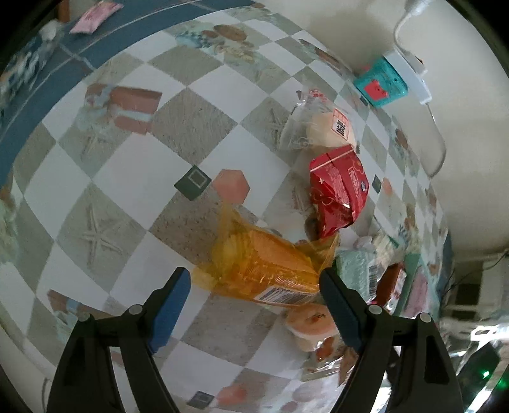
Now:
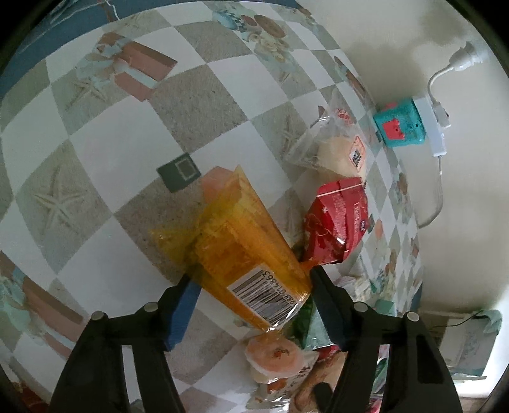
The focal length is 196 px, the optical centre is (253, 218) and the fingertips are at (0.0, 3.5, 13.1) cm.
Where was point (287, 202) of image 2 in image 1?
[291, 184]
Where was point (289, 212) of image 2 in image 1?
[295, 192]
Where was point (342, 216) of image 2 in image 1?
[339, 182]
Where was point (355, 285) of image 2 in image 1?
[374, 243]
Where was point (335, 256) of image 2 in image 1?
[346, 219]
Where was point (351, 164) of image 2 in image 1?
[337, 135]
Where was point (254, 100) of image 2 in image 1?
[238, 105]
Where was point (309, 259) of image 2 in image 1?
[323, 228]
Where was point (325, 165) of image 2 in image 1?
[313, 142]
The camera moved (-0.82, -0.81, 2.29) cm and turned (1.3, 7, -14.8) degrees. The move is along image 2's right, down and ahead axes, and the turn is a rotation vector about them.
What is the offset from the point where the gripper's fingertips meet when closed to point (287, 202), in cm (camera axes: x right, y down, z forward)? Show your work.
Same point in image 1: (291, 184)
Lens distortion: too large to triangulate
Estimated depth ≈ 16.1 cm
Right of the camera = (x - centre x) · depth / focal length = (287 - 253) · 16.1 / 196 = 2.8 cm
Down from the camera = (y - centre y) · depth / focal length = (202 - 218) · 16.1 / 196 = -1.3 cm
From the fingertips = (right, down, depth) - fingertips = (2.8, -1.3, 16.1) - (0.0, 3.5, 13.1) = (2.8, -4.8, 3.0) cm
Would the fingertips close on that exact spot? no
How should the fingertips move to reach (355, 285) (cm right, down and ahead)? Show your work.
Same point in image 1: (374, 243)
Lens distortion: too large to triangulate
Estimated depth ≈ 18.6 cm
Right of the camera ≈ 11.2 cm
Down from the camera ≈ 7.4 cm
From the fingertips = (right, down, depth) - fingertips = (11.2, 7.4, 18.6) - (0.0, 3.5, 13.1) = (11.2, 3.9, 5.5) cm
Would the fingertips close on that exact spot? no
